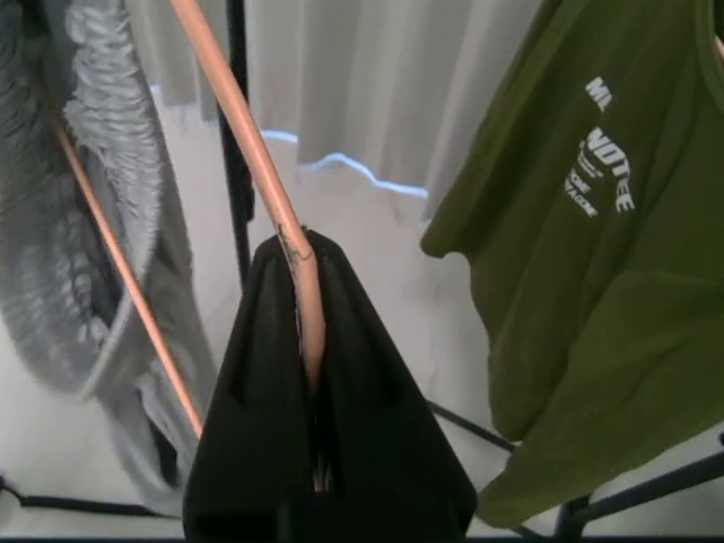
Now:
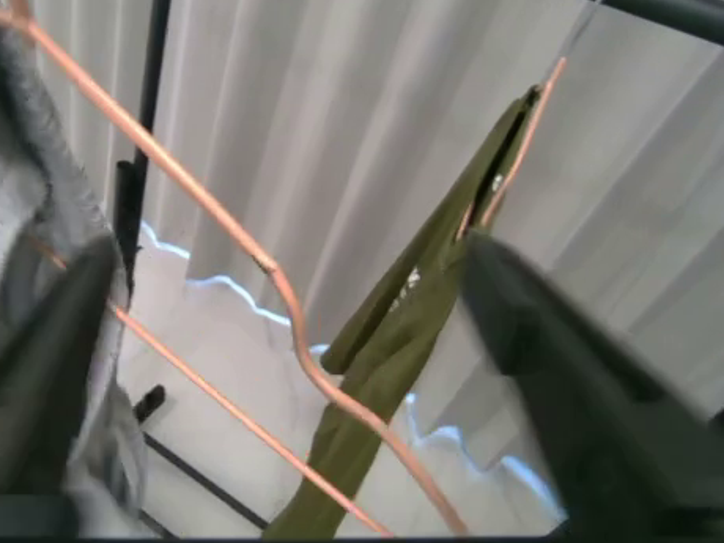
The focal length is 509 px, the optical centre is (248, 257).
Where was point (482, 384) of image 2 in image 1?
hidden
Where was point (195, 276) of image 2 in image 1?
[307, 159]
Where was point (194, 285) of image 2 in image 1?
[307, 169]
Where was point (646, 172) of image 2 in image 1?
out of view
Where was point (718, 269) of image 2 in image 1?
out of view
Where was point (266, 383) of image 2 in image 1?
[402, 259]
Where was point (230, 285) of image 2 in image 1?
[345, 162]
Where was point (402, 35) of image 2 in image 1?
out of view
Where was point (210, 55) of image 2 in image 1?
out of view
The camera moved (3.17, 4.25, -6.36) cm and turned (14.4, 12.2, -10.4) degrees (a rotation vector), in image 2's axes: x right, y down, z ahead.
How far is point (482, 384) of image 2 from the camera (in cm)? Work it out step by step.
Match in image 1: hidden, so can't triangulate
Depth ≈ 128.7 cm
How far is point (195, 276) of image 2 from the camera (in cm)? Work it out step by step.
Match in image 1: (307, 159)
Lens distortion: small
Corrected for the turn = (307, 159) rotated by (-14.4, -12.2, 10.4) degrees = (203, 290)
Shift in y = 290 − 276 = 14 px
Pixels from centre = 290 − 257 = 33 px
Depth = (focal length × move down − pixels from centre × move ahead) / shift = (509 × 4.25 − 33 × (-6.36)) / 14 = (2163.25 − (-209.88)) / 14 = 2373.13 / 14 = 169.5 cm
